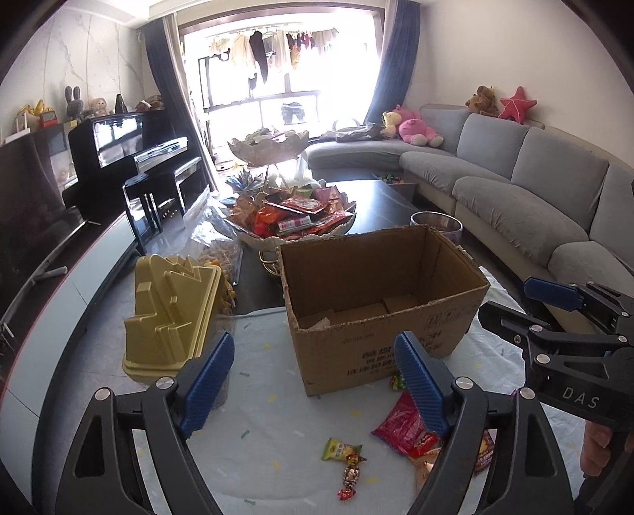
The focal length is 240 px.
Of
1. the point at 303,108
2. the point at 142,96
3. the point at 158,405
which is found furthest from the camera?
the point at 303,108

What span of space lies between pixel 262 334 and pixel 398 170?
1794 mm

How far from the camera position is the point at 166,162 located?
5.475ft

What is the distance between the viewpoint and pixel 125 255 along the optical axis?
1196 millimetres

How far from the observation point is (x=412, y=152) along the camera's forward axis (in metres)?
1.57

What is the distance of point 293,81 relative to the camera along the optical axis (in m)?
3.11

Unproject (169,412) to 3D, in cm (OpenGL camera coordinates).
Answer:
(-5.0, -4.9, -6.3)

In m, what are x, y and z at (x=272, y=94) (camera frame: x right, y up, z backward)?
(-0.694, 2.896, -3.234)

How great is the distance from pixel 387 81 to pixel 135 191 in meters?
2.72

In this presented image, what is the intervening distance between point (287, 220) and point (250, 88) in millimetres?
3596

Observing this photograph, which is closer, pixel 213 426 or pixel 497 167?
pixel 213 426

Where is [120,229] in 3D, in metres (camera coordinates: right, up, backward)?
(-1.195, 0.244, -1.139)

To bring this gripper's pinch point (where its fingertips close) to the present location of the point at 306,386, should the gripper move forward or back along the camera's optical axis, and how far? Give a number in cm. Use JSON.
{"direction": "forward", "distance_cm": 14.1}

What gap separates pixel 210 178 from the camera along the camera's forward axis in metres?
2.25

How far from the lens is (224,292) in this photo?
1.243 ft

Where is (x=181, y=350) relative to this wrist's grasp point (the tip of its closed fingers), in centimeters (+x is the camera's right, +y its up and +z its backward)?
(-14.8, -5.5, -10.2)

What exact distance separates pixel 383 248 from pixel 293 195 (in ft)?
1.11

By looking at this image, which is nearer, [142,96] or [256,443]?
[256,443]

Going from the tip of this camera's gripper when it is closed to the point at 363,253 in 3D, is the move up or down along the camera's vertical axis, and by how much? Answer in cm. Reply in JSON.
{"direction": "up", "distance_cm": 5.7}

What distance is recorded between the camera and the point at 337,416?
0.27 m

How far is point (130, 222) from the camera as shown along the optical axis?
1.25 metres

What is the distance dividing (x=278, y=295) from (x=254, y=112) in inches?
159.25

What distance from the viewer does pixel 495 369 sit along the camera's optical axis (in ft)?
0.92

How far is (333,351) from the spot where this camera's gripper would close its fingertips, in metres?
0.11

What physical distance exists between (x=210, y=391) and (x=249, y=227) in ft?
1.54

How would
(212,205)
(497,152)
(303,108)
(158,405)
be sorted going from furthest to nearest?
(303,108) > (497,152) > (212,205) > (158,405)

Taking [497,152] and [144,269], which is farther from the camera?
[497,152]
